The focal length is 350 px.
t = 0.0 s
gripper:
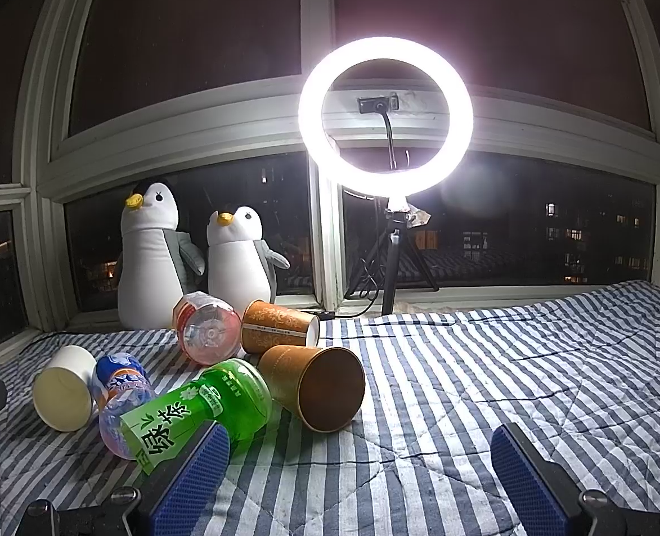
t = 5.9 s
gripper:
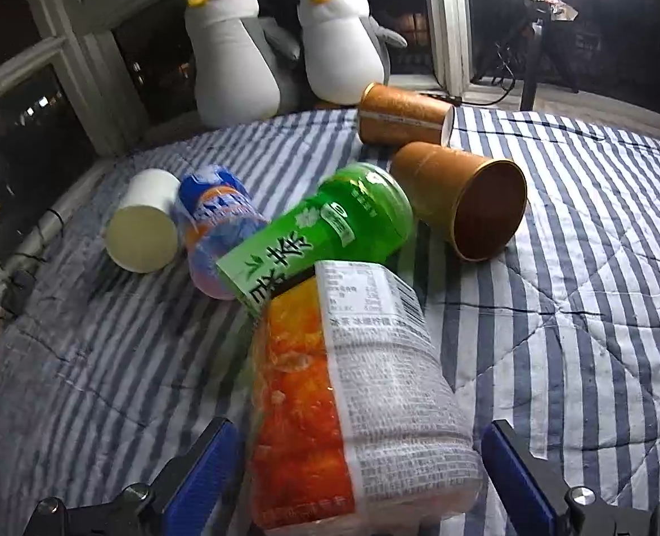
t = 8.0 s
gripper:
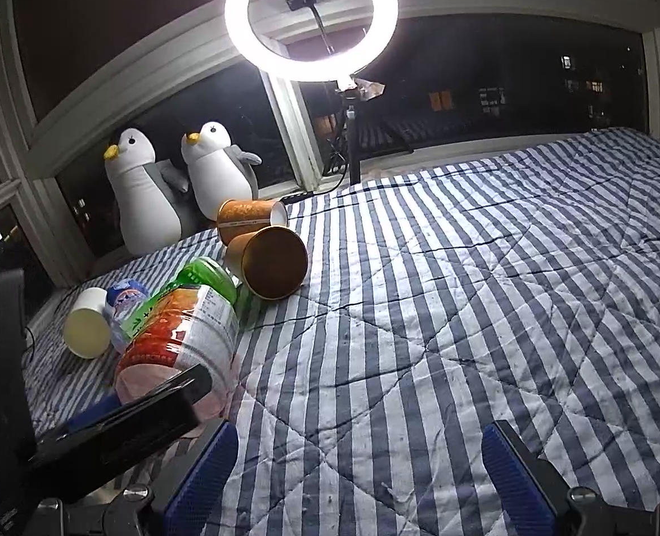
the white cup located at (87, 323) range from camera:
37.7 cm
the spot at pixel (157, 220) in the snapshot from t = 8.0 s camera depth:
64.0 cm
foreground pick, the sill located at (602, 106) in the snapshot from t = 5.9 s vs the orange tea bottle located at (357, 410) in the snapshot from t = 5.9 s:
the orange tea bottle
